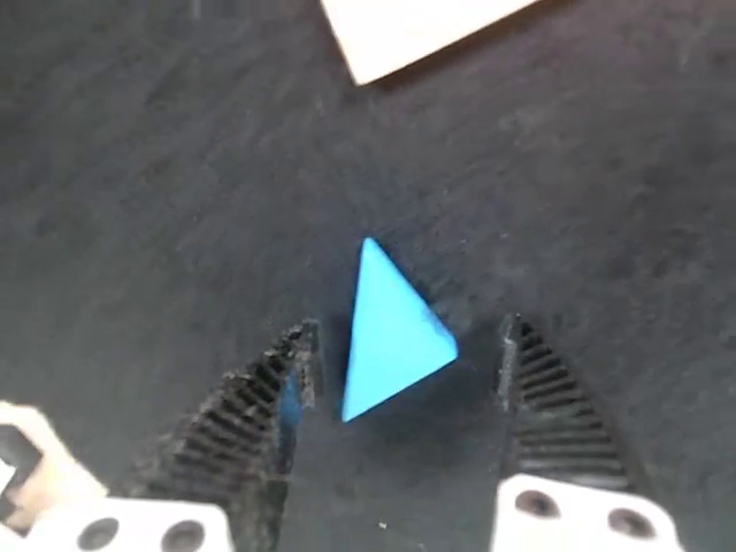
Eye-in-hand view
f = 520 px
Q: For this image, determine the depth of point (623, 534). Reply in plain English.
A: In this image, the depth of point (623, 534) is roughly 7.4 cm.
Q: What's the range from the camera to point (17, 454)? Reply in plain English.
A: In camera coordinates, point (17, 454) has a depth of 15.4 cm.
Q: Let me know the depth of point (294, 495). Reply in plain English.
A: The photo places point (294, 495) at a depth of 16.1 cm.
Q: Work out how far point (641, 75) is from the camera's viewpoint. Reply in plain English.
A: From the lens, point (641, 75) is about 10.0 cm away.
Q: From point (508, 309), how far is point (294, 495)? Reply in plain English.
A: The Euclidean distance from point (508, 309) to point (294, 495) measures 9.0 cm.
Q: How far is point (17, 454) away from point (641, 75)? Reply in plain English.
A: Between point (17, 454) and point (641, 75), the distance is 19.0 cm.
